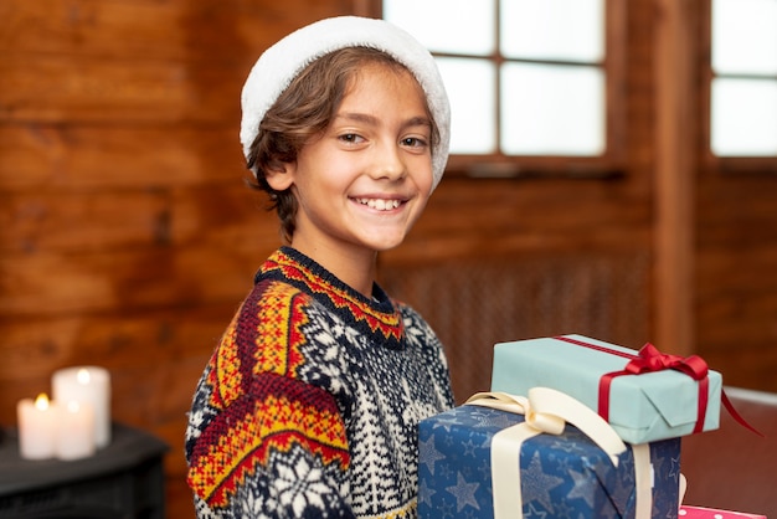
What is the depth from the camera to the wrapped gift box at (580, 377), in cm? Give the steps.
Edges: (492, 360), (719, 419)
Actual span parallel to the image plane ≈ 20.5 cm
Span in pixels = √((719 − 492)² + (419 − 360)²) = 235 px
Focal length ≈ 970 px
Distance = focal length × actual span / span in pixels = 970 × 20.5 / 235 = 84.6 cm
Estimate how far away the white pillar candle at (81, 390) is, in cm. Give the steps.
Edges: (97, 366), (97, 448)
Actual span parallel to the image plane ≈ 16.3 cm
Span in pixels = 448 − 366 = 82 px
Distance = focal length × actual span / span in pixels = 970 × 16.3 / 82 = 192.8 cm
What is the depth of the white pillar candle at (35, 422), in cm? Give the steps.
Edges: (40, 393), (44, 459)
Actual span parallel to the image plane ≈ 12.4 cm
Span in pixels = √((44 − 40)² + (459 − 393)²) = 66 px
Distance = focal length × actual span / span in pixels = 970 × 12.4 / 66 = 182.2 cm
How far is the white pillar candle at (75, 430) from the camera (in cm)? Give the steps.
Edges: (75, 400), (75, 460)
Actual span parallel to the image plane ≈ 11.4 cm
Span in pixels = 460 − 400 = 60 px
Distance = focal length × actual span / span in pixels = 970 × 11.4 / 60 = 184.3 cm
